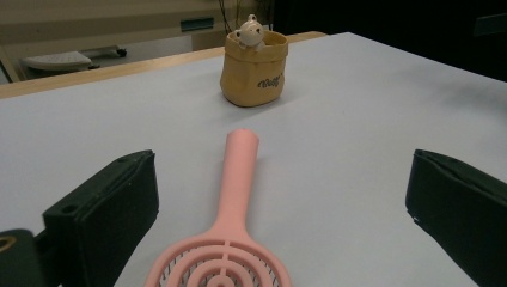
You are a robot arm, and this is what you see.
> Planning a pinch grasp: is the pot @ x=254, y=72 narrower than the 3 centimetres finger gap?
no
> Camera distance of the hairbrush @ x=231, y=238? A rough figure will do.
around 16 centimetres
